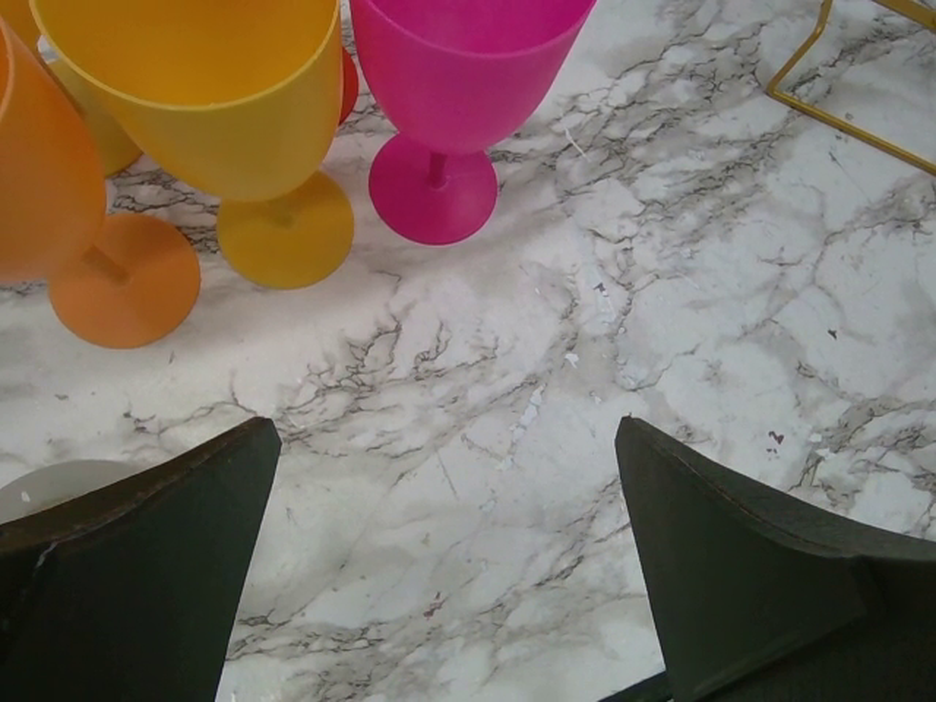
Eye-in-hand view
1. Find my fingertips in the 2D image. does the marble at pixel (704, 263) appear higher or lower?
Higher.
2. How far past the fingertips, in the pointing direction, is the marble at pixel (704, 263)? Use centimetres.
19.0
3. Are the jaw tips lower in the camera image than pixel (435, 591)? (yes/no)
No.
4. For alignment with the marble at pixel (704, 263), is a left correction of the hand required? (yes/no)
No.
